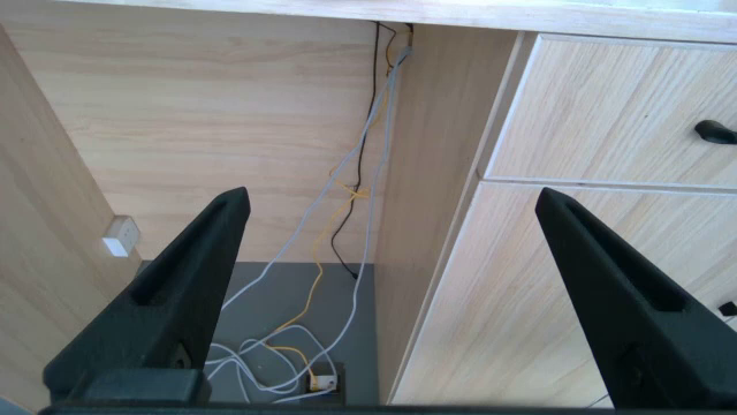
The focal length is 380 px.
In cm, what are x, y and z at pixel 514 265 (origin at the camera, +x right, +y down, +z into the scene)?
(14.8, 4.6, 40.4)

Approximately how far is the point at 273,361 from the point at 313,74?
71.9cm

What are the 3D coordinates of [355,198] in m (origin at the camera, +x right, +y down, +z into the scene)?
(-0.037, -0.055, 1.016)

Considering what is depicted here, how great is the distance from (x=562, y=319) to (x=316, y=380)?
0.691 metres

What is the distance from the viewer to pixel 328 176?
3.173ft

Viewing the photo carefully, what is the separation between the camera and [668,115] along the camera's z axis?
26.9 cm

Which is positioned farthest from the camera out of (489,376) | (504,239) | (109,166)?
(109,166)

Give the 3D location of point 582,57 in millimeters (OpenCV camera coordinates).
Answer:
(127, -98, 235)

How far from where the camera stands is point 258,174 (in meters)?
0.964

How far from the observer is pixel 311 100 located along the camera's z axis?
2.687 feet

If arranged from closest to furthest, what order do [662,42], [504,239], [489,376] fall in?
[662,42] < [504,239] < [489,376]

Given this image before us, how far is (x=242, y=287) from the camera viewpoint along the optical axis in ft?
3.773

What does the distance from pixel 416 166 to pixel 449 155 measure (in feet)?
0.598

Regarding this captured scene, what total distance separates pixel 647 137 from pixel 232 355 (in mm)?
1024

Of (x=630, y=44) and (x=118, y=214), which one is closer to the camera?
(x=630, y=44)

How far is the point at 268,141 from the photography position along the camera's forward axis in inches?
35.07

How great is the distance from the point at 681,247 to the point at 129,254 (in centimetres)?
122.2

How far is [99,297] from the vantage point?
0.988 metres

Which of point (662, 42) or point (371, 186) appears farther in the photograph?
point (371, 186)

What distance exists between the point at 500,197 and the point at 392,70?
48.3 centimetres

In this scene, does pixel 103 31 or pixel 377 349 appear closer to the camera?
pixel 103 31

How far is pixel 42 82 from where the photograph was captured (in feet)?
2.585

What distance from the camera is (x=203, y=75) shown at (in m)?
0.781
